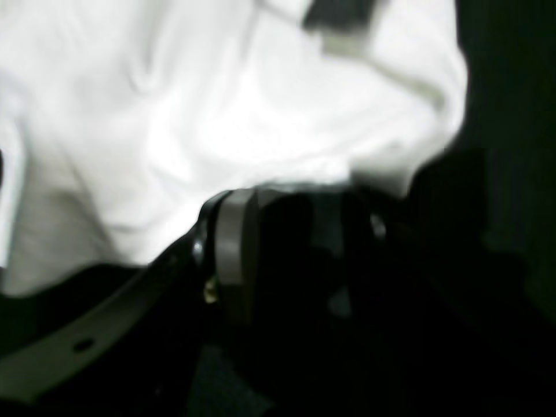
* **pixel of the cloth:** column 202, row 116
